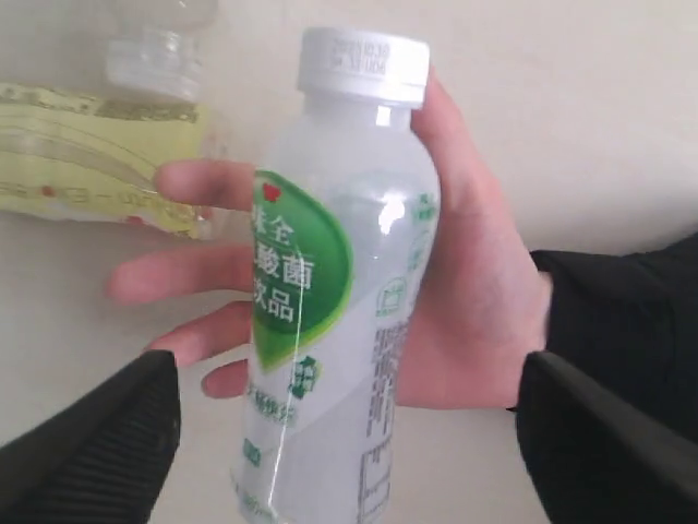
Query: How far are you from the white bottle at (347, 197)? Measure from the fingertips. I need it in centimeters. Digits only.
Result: 5.2
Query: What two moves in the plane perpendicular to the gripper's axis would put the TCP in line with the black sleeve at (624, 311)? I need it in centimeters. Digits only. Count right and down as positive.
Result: (+11.4, +3.2)
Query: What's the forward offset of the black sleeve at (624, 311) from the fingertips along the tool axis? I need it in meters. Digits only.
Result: 0.094
